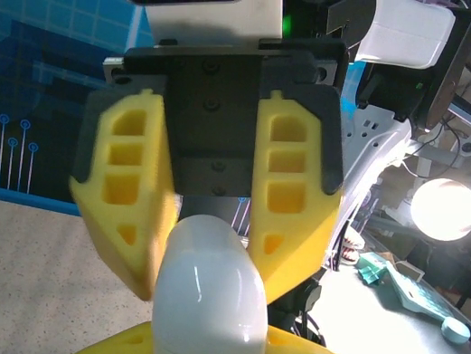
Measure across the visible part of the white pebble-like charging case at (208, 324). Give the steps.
True span: about 2.0 cm
Edges: (152, 324), (267, 324)
Span in the image = 267 - 152 = 115 px
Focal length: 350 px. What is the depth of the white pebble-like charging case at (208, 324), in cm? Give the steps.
Depth = focal length * true span / span in the image = 350 * 2.0 / 115 = 6.1 cm
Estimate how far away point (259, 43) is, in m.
0.148
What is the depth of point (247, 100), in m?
0.139
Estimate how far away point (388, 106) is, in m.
0.408
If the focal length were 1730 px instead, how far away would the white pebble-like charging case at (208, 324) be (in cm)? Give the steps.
Depth = focal length * true span / span in the image = 1730 * 2.0 / 115 = 30.1 cm
